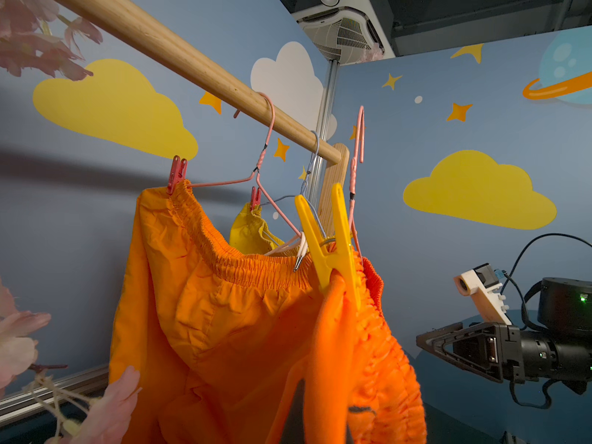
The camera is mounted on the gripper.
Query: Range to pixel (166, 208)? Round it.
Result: About 38 centimetres from the camera.
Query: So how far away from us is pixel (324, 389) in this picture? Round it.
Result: 7 centimetres, roughly.
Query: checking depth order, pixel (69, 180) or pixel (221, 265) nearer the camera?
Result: Pixel (221, 265) is closest.
